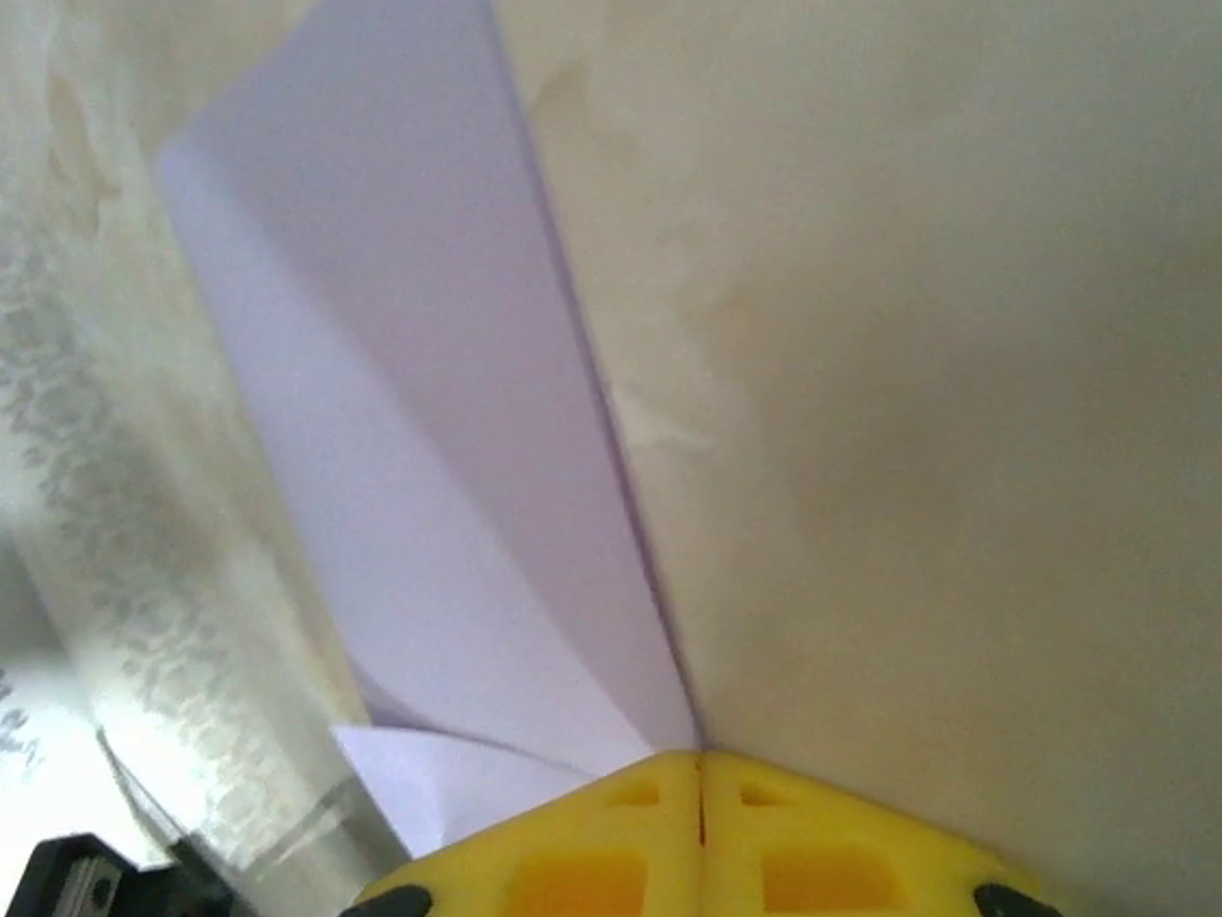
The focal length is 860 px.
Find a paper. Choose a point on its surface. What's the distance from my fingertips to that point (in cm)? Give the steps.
Where the fingertips would meet: pixel (699, 795), depth: about 9.3 cm
Paper: pixel (362, 224), depth: about 10.3 cm
Ahead = object depth - fingertip depth = 10.3 - 9.3 = 1.0 cm
Right of the fingertips: about -4.1 cm
Down from the fingertips: about -6.5 cm
Total distance = sqrt(ahead^2 + right^2 + down^2) = sqrt(1.0^2 + (-4.1)^2 + (-6.5)^2) = 7.7 cm
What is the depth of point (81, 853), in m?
0.18
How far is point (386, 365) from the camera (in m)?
0.11
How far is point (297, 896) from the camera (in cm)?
30.4
